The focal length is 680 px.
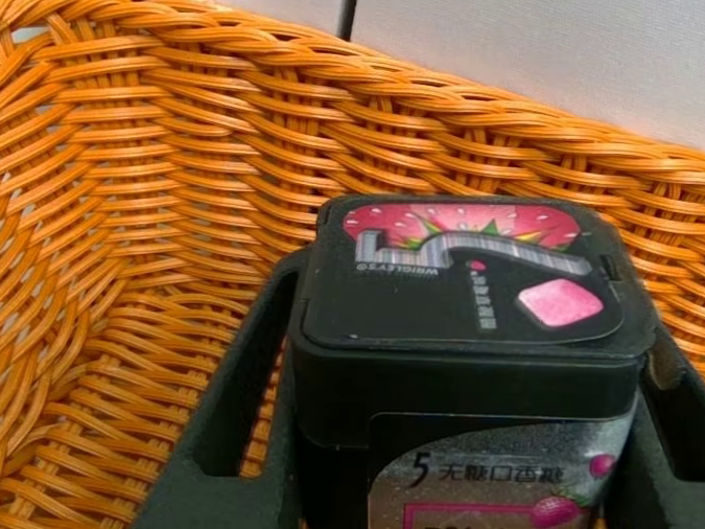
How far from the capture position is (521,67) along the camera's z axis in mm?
171

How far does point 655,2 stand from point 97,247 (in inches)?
6.31

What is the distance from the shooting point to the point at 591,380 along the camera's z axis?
7.2 cm

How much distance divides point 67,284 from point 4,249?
0.025 m

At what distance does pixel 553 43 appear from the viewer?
164 mm

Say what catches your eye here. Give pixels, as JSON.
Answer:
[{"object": "small black carton", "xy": [459, 271]}]

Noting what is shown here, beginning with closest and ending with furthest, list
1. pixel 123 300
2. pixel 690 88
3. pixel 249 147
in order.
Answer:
pixel 690 88 → pixel 249 147 → pixel 123 300

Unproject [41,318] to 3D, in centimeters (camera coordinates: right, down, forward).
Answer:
(-8.6, 1.5, 19.0)

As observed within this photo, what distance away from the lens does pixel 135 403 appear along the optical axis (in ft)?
0.641

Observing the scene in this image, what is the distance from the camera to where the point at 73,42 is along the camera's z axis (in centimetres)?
17.5

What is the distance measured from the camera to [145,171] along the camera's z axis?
0.640 ft

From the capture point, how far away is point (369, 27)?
0.565ft

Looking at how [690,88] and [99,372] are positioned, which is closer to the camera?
[690,88]

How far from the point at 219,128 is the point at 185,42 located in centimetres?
2.3

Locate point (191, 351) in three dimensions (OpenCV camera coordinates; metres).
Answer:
(-0.049, 0.027, 0.208)

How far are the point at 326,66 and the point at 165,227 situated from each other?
7.2 centimetres

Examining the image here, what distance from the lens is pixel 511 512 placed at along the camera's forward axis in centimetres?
8.1

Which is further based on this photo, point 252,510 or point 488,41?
point 488,41
